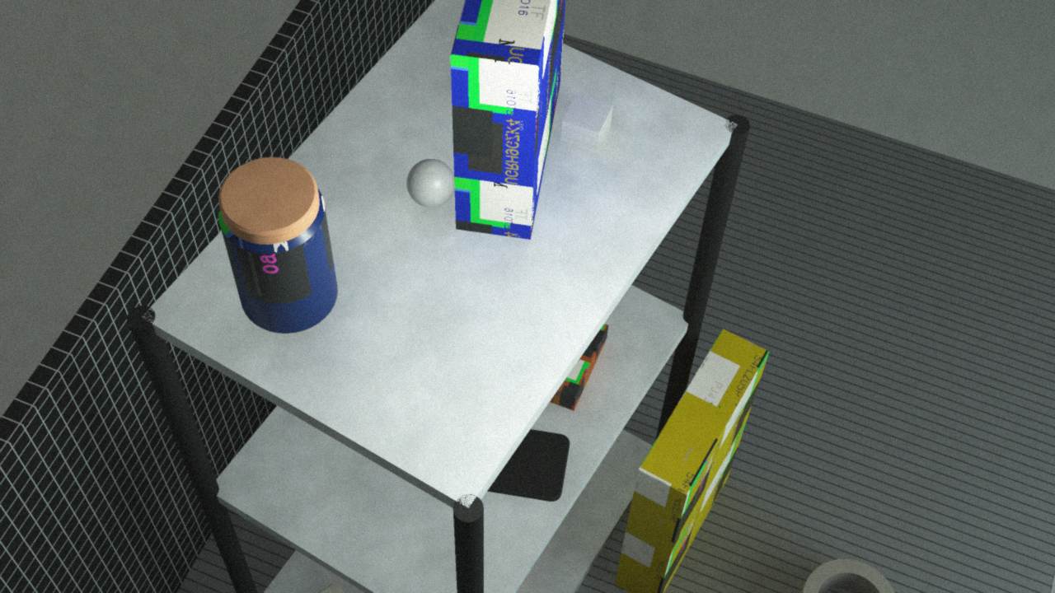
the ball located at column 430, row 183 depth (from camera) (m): 1.11
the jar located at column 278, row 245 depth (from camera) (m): 0.97
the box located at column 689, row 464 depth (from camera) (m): 1.38
